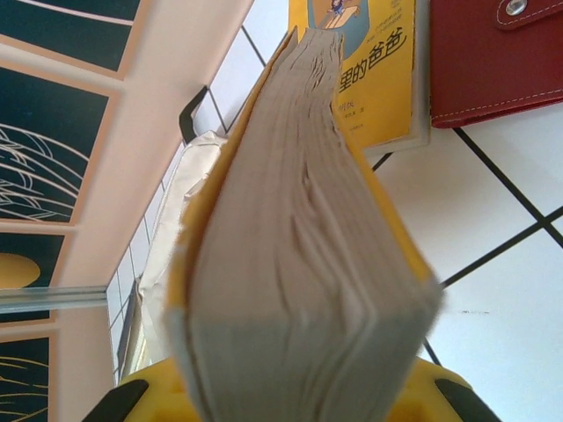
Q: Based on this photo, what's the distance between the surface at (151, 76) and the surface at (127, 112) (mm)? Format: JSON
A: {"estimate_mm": 72}
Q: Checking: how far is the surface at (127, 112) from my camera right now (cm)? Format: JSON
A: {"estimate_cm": 53.3}
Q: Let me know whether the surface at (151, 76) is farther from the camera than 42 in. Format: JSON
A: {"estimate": false}
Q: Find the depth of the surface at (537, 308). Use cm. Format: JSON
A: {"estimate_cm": 18.3}
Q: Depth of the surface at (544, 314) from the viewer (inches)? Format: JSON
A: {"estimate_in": 7.1}
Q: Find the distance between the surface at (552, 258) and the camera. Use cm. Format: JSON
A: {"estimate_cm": 18.0}
